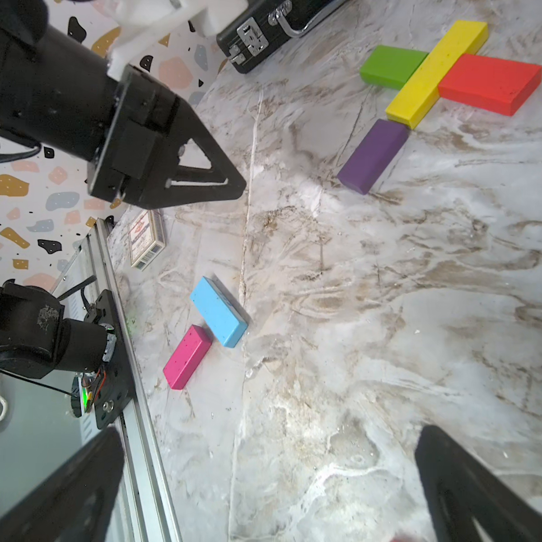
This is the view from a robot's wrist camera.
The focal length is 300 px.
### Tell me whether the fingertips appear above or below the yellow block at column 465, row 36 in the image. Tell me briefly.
The fingertips appear below the yellow block at column 465, row 36 in the image.

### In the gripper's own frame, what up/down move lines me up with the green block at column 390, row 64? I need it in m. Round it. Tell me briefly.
Move the gripper 0.12 metres up.

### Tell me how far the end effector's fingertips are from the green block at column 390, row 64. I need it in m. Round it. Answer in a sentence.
The gap between the jaw tips and the green block at column 390, row 64 is about 0.32 metres.

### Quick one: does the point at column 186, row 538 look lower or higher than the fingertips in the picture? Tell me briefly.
The point at column 186, row 538 is lower in the picture.

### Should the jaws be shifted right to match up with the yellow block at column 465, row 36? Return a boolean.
True

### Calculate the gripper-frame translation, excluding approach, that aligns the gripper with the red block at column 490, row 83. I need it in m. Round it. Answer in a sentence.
To aim the arm at the red block at column 490, row 83, jog it 0.16 metres right and 0.10 metres up.

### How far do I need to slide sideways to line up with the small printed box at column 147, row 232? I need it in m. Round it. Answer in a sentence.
To line the gripper up with the small printed box at column 147, row 232, it needs to move 0.19 metres left.

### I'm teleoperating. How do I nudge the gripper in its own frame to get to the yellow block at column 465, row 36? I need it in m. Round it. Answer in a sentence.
The gripper should go 0.16 metres right, 0.14 metres up and 0.24 metres forward.

